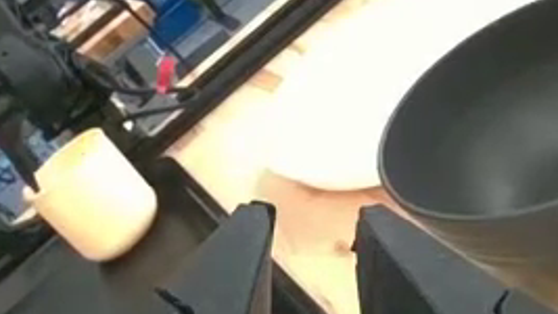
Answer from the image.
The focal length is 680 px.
- What's the camera's distance to the spot at pixel (452,88)?
- 33.7 centimetres from the camera.
- Could you estimate how far the spot at pixel (245,254) is from the camera?
- Around 8.5 centimetres.
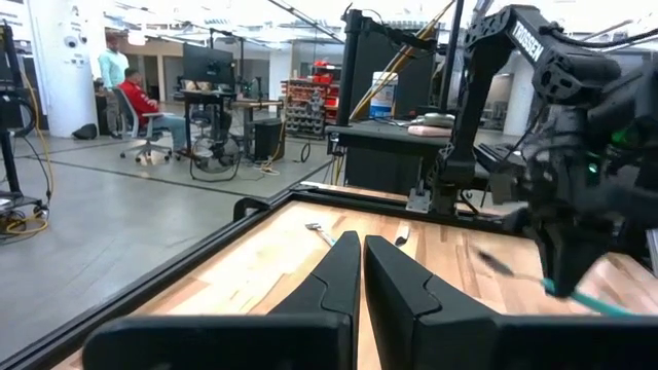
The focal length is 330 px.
- What's the camera's distance to the spot at pixel (553,247)?
- 35.8 centimetres from the camera.
- Could you estimate how far the spot at pixel (606,65) is from the camera?
- Around 35.7 centimetres.
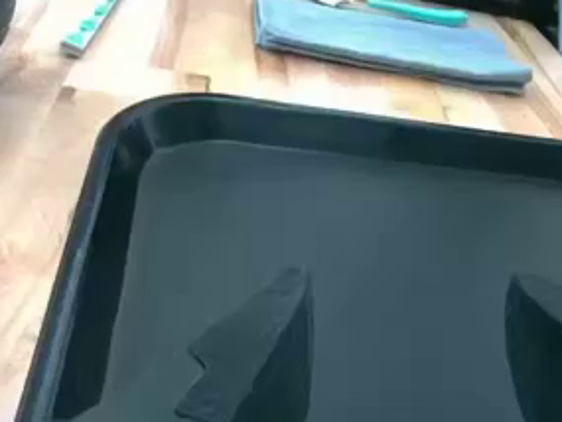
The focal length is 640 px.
- What's the camera's distance to the spot at pixel (245,407)?
- 6.5 centimetres from the camera.
- Could you estimate how far the spot at pixel (365,421) is from the camera?
- Around 25.3 centimetres.
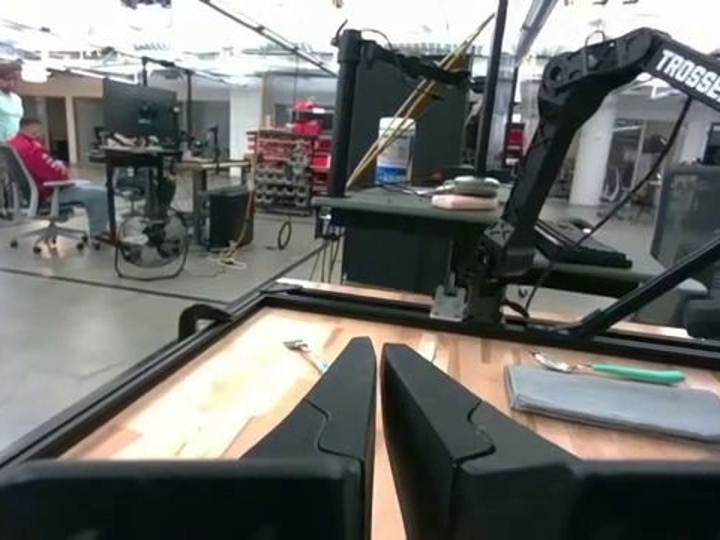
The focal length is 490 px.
- What's the camera's distance to the spot at pixel (563,296)?
- 95.5 centimetres from the camera.
- Could you estimate how far the spot at pixel (654,69) is from the camera?
- Around 52.7 centimetres.
